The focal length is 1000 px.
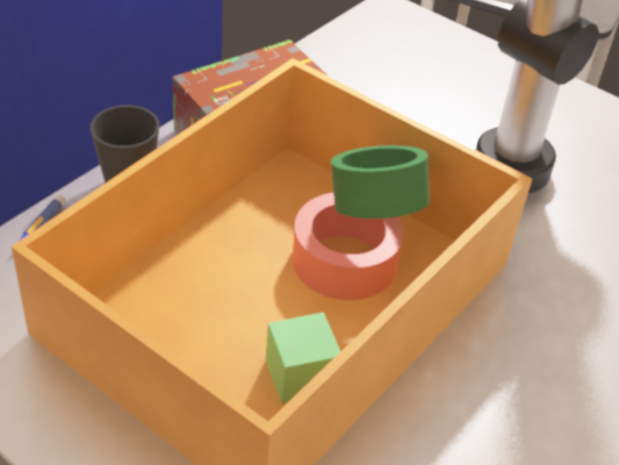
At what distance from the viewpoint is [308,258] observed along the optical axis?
3.296 ft

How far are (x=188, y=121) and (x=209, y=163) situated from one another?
108mm

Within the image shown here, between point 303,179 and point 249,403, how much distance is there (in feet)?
1.054

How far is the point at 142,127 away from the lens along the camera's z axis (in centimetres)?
109.9

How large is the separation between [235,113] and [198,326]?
233mm

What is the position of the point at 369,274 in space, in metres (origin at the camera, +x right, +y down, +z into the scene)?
(0.060, 0.042, 1.001)

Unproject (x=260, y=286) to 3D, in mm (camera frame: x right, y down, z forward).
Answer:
(-50, 55, 1025)

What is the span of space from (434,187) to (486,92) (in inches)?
11.01

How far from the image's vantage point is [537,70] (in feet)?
3.476

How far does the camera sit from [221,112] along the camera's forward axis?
103.9cm

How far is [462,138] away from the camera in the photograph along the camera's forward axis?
1228 mm

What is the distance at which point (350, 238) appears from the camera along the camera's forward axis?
42.72 inches

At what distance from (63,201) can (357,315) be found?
0.348 m

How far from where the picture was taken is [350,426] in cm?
91.1

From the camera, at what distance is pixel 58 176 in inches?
63.37

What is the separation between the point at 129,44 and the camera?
5.217ft

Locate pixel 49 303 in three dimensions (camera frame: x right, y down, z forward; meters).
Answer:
(-0.234, 0.064, 0.891)

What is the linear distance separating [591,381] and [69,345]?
494 millimetres
